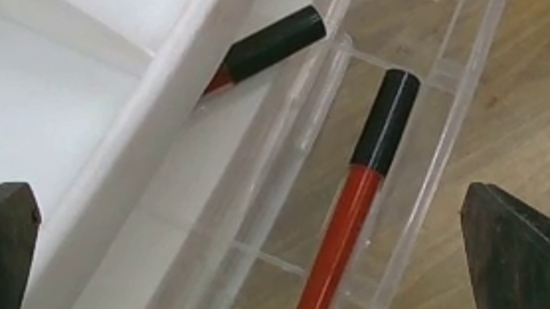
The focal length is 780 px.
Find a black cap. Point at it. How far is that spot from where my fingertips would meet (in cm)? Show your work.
Where the fingertips would meet: pixel (246, 202), depth ≈ 14.9 cm
Black cap: pixel (386, 123), depth ≈ 26.6 cm
Ahead = object depth - fingertip depth = 26.6 - 14.9 = 11.7 cm
Right of the fingertips ≈ 4.3 cm
Down from the fingertips ≈ -1.2 cm
Distance = sqrt(ahead^2 + right^2 + down^2) = sqrt(11.7^2 + 4.3^2 + (-1.2)^2) = 12.5 cm
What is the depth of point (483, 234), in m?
0.138
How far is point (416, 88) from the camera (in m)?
0.272
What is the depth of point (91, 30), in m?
0.204
